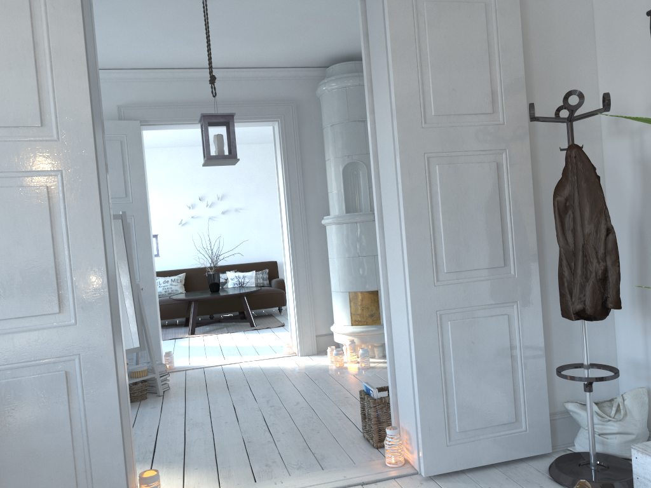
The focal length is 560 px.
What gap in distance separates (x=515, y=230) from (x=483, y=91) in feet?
2.18

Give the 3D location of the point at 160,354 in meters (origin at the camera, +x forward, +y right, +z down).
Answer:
(5.19, -1.52, 0.93)

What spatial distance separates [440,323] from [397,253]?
15.0 inches

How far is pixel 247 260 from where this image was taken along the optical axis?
9.43m

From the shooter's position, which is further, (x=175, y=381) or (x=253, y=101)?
(x=253, y=101)

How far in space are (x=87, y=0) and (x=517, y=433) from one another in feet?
9.01

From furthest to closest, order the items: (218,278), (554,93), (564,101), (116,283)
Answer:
(218,278)
(554,93)
(116,283)
(564,101)

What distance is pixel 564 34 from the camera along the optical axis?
2810 mm

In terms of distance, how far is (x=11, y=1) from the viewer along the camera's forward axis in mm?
2118

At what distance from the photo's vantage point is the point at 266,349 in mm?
6045

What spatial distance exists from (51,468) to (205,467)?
938mm

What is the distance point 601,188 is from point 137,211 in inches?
157

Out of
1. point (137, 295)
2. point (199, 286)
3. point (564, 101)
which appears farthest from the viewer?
point (199, 286)

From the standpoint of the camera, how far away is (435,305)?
257 centimetres

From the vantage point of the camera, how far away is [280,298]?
8.60 metres

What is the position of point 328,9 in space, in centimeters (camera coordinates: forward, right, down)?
(415, 2, -180)

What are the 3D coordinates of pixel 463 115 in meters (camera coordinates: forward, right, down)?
(2.60, 0.63, -0.64)

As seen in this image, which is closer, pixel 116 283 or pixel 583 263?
pixel 583 263

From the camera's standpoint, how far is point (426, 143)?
2.55 metres

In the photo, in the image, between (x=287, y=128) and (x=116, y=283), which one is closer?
(x=116, y=283)

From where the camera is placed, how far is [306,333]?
18.2 ft

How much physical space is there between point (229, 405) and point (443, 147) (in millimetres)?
2493

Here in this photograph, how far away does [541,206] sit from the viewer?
279 centimetres
